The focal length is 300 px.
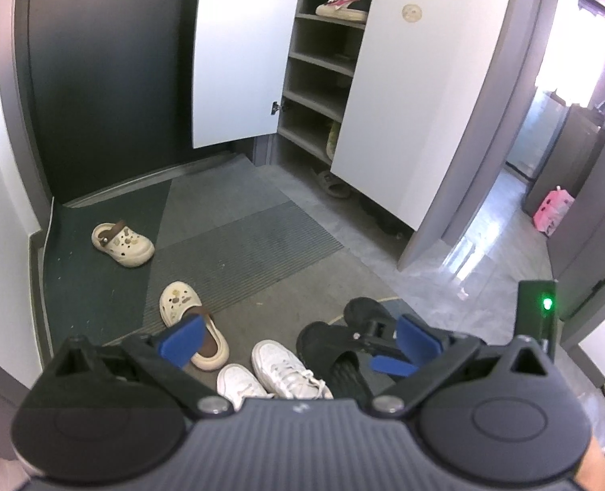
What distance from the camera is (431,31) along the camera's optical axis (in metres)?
0.56

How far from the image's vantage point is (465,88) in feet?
1.91

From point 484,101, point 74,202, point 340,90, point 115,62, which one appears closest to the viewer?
point 484,101

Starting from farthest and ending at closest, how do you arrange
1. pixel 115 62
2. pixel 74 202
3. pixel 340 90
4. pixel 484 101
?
pixel 340 90 → pixel 74 202 → pixel 115 62 → pixel 484 101

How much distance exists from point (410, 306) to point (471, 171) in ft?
1.67

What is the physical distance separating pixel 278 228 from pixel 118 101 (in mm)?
808

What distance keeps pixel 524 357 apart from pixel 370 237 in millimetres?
1053

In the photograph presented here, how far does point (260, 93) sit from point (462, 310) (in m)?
1.11

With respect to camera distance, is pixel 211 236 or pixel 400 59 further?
pixel 211 236

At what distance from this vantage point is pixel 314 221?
1.11 m

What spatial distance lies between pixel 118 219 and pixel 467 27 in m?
1.25

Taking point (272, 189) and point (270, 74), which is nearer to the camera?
point (270, 74)

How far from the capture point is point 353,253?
3.355 feet

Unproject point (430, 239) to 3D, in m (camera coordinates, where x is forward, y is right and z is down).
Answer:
(1.038, 0.480, -0.024)

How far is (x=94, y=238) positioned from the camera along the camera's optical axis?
797 millimetres

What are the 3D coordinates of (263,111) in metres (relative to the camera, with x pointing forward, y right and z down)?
(1.129, -0.162, -0.553)

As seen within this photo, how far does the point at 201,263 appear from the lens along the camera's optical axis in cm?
87.3

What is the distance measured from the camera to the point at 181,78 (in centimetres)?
98.7

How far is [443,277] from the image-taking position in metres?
1.01

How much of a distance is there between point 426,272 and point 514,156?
202.8 centimetres

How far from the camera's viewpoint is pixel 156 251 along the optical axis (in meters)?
0.87

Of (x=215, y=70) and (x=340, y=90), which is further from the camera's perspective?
(x=340, y=90)

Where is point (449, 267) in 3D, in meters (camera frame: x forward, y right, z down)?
(1.057, 0.575, 0.084)
